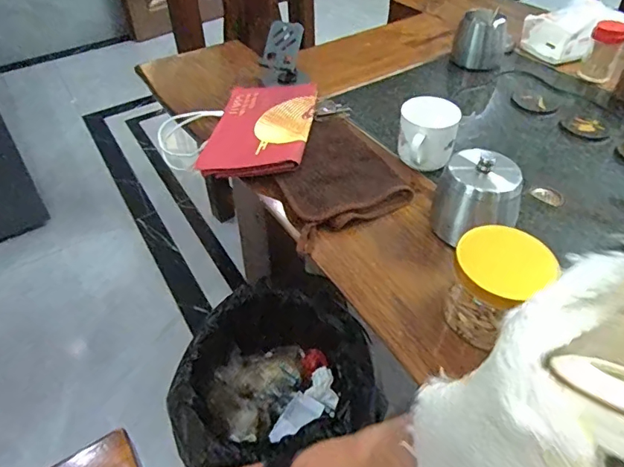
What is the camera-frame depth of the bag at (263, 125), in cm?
70.8
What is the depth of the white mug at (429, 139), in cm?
63.1
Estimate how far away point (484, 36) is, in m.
0.828
